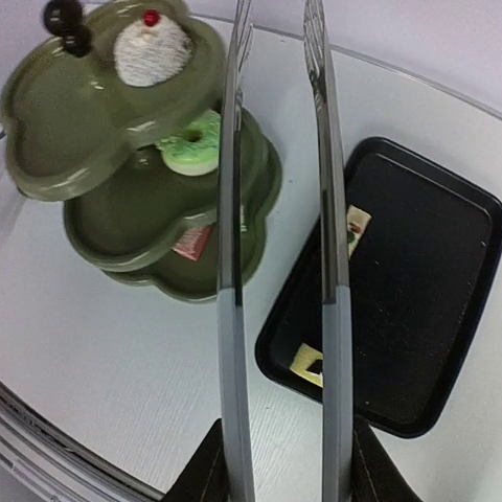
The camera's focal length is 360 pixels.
lateral move to align with the black tray seen at [424, 260]	175 mm right
lateral move to align with the round white cake seen at [152, 49]	91 mm left
the round white cake seen at [152, 49] distance from lens	201 mm
the black tray seen at [424, 260] depth from viewpoint	448 mm
up-down alignment to the round white cake seen at [152, 49], tool frame	119 mm up
